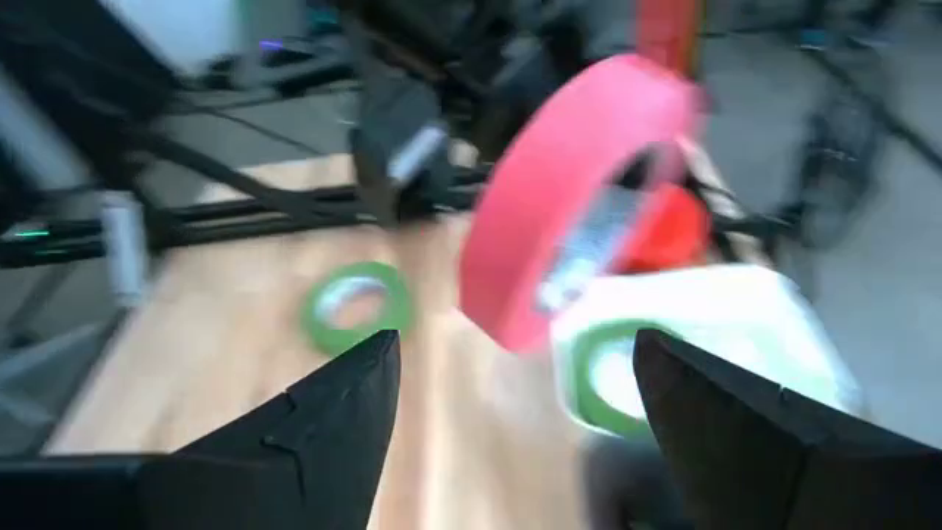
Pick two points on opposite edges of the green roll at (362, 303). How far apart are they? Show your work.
Physical size ≈ 12.3 cm
Opposite edges: (301, 324), (406, 288)
Size in pixels = √((406 - 301)² + (324 - 288)²) = 111 px
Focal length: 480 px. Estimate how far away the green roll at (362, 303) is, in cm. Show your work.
Distance from the camera = focal length · physical size / size in pixels = 480 · 12.3 / 111 = 53.2 cm
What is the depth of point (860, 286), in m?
1.487
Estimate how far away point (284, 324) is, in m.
0.567
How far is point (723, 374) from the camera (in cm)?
8.0
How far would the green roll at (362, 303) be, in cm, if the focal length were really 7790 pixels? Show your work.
Distance from the camera = focal length · physical size / size in pixels = 7790 · 12.3 / 111 = 863.2 cm
